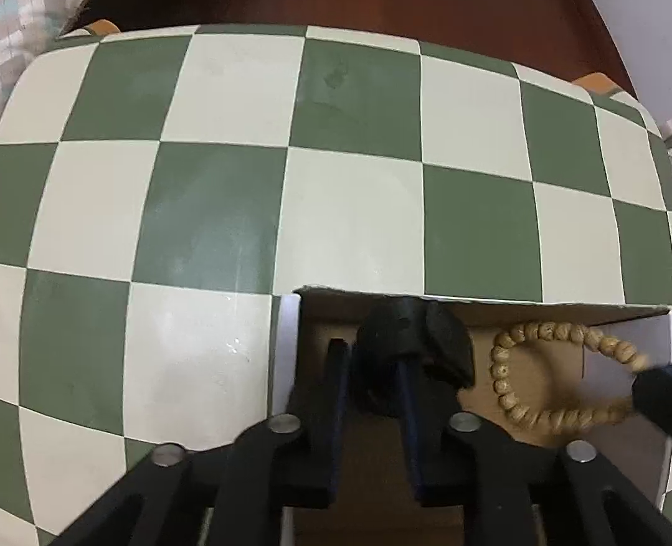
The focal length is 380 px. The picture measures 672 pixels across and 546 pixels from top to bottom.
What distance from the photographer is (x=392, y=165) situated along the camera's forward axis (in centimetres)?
20.6

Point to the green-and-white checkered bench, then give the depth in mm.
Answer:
(351, 213), 198 mm

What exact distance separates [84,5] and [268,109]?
31.9 cm

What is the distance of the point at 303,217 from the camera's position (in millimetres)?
195

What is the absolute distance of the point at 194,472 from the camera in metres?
0.073

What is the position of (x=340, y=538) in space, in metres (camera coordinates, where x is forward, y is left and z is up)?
(0.156, 0.000, -0.132)

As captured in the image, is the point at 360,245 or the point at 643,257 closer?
the point at 360,245

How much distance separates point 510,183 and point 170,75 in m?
0.224

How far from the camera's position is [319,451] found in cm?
7.9

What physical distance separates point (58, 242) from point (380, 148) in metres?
0.195

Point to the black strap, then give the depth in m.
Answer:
(416,344), 0.110 m

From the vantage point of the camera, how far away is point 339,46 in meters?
0.216

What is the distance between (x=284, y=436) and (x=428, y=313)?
0.061 metres

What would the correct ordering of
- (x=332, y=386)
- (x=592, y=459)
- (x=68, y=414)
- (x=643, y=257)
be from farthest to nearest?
(x=643, y=257) > (x=68, y=414) > (x=332, y=386) > (x=592, y=459)

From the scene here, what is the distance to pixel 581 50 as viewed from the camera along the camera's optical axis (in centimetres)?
88.5

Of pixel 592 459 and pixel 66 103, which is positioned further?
pixel 66 103

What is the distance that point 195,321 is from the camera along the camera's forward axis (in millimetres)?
179

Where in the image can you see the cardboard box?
[669,338]

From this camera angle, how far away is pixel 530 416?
0.181 meters

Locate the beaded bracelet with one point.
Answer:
[544,375]

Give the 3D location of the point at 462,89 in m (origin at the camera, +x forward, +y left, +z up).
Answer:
(0.221, -0.082, 0.120)
